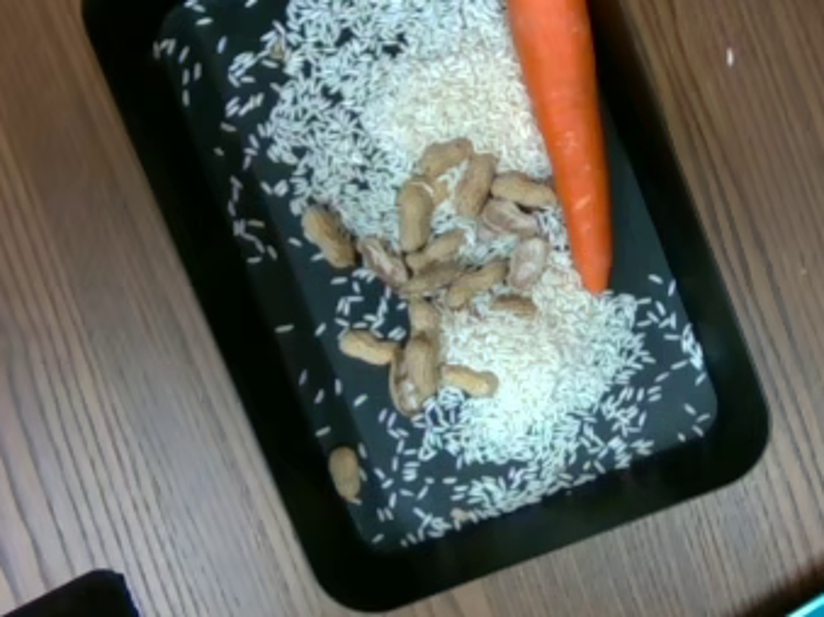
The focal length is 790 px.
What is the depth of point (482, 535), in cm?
33.7
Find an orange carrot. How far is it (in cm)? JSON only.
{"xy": [548, 8], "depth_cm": 29.4}
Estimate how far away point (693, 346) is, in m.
0.334
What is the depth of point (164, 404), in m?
0.339
